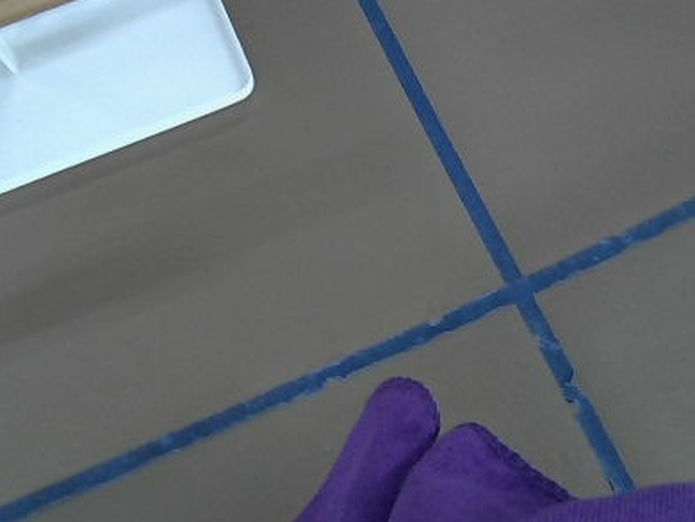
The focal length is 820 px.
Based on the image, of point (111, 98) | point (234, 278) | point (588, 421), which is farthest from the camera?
point (111, 98)

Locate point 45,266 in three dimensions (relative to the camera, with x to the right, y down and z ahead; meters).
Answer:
(-0.155, 0.003, 0.426)

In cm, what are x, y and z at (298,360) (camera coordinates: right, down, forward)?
(-2.4, 4.9, 40.5)

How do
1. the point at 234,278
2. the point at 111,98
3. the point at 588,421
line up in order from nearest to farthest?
the point at 588,421 → the point at 234,278 → the point at 111,98

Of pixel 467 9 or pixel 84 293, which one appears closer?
pixel 84 293

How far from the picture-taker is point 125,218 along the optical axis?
43.2 centimetres

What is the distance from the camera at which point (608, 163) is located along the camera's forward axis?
1.402 feet

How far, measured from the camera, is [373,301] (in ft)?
1.352

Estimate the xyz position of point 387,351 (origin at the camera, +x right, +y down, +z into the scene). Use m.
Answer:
(0.020, 0.044, 0.404)

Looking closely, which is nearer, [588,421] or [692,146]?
[588,421]

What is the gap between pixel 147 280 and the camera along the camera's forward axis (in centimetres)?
42.1

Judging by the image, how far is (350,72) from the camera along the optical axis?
0.451 m

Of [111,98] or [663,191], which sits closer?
[663,191]

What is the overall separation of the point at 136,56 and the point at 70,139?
6.0cm

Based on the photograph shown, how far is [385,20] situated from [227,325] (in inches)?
7.58

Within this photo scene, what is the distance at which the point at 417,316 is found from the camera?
0.409 m

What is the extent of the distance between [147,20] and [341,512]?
14.44 inches

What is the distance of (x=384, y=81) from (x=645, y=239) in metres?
0.161

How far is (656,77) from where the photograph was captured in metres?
0.440

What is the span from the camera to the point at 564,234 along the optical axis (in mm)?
417

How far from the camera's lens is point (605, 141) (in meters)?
0.431

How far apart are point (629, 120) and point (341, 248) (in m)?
0.169

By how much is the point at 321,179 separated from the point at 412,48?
0.302ft
